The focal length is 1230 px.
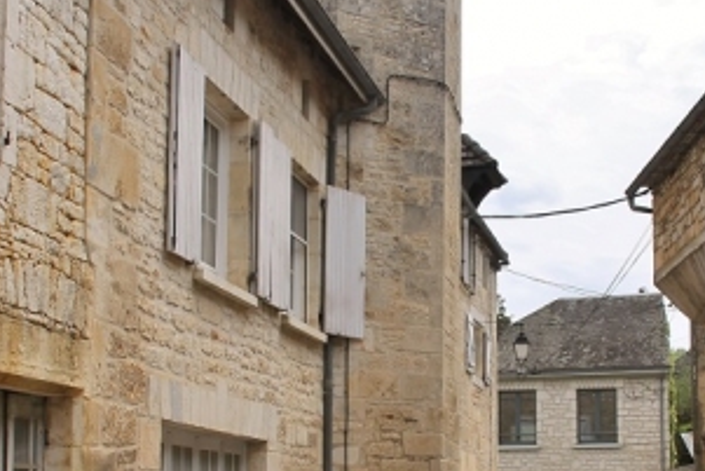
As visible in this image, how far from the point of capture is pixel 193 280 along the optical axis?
8.92 meters

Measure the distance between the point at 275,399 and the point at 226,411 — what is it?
137 cm

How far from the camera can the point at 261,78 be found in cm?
1075

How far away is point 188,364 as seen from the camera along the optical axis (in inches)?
345

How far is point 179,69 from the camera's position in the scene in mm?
8840

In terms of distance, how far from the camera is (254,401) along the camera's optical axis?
1018 cm

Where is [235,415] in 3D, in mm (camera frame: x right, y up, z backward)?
(-907, -1410, -9669)

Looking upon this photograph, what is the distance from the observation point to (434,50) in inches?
539

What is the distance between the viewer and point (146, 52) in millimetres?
8435

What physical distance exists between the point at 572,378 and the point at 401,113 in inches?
773

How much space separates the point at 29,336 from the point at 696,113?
332 inches

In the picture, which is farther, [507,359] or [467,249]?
[507,359]

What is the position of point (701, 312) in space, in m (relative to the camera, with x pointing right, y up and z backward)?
(4.18, -0.91, -14.47)

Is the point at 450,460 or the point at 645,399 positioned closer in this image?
the point at 450,460

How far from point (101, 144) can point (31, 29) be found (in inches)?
37.4

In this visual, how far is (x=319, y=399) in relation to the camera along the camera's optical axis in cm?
1213

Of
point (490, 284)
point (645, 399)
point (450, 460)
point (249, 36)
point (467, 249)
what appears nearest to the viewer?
point (249, 36)

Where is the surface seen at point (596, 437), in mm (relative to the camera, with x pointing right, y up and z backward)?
(6301, -5201, -31241)

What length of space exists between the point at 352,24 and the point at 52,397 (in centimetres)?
738

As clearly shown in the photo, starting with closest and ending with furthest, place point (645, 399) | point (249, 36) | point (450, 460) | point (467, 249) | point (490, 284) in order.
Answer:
point (249, 36) < point (450, 460) < point (467, 249) < point (490, 284) < point (645, 399)

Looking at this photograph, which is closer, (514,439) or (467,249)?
(467,249)

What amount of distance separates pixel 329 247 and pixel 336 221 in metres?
0.27

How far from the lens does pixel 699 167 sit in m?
13.8
